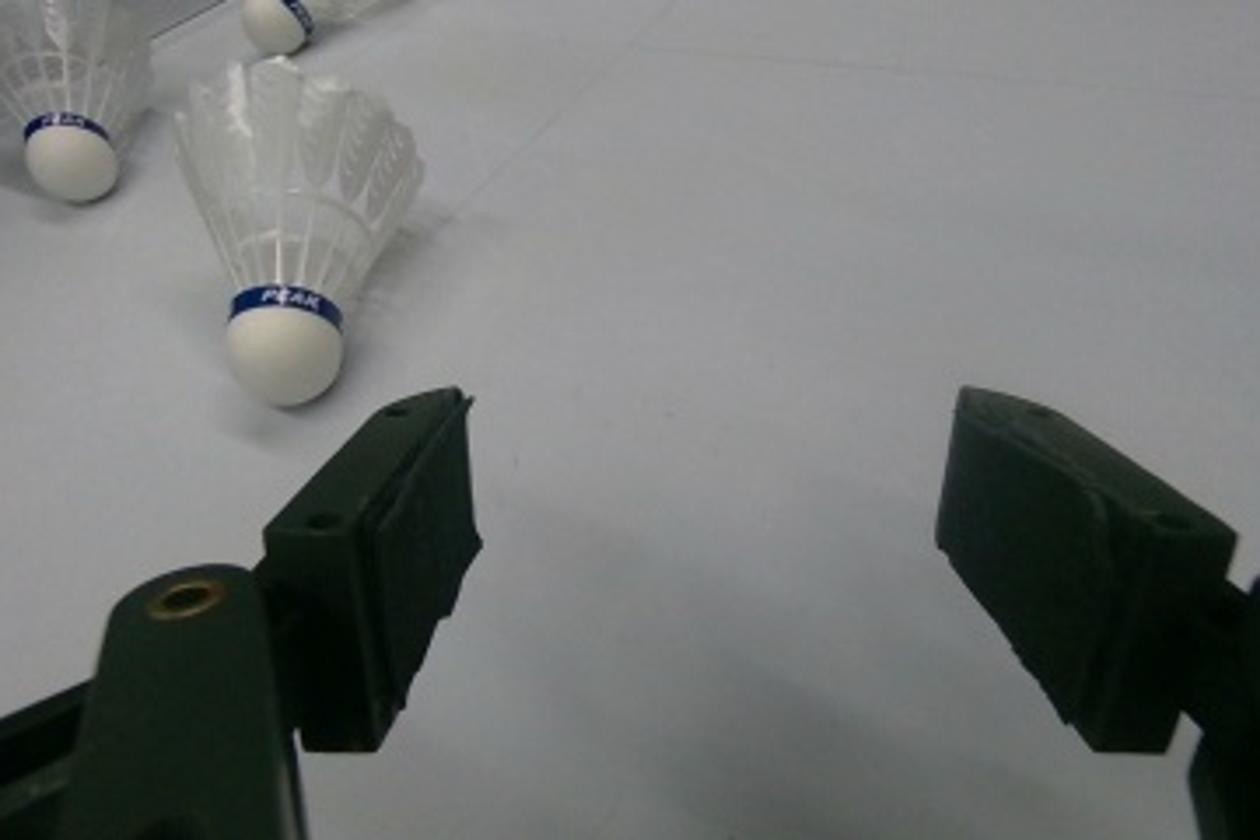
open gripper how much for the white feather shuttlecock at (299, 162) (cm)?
4.8
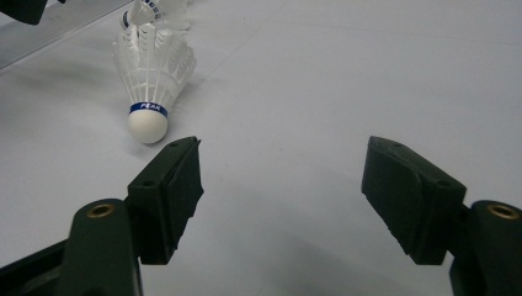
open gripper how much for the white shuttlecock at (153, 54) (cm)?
5.0
